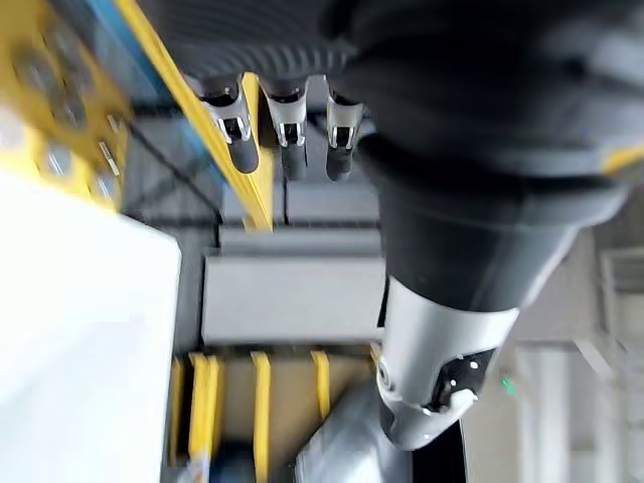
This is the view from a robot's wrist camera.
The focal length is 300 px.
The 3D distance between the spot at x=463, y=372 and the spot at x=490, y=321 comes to two centimetres.
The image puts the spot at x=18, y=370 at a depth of thirteen centimetres.
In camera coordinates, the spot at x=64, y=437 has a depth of fifteen centimetres.
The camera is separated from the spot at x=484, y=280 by six centimetres.
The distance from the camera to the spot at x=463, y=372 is nine centimetres.
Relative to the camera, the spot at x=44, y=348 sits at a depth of fourteen centimetres.
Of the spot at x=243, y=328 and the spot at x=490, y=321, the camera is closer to the spot at x=490, y=321.
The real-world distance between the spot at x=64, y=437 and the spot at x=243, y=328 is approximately one hundred forty-six centimetres.
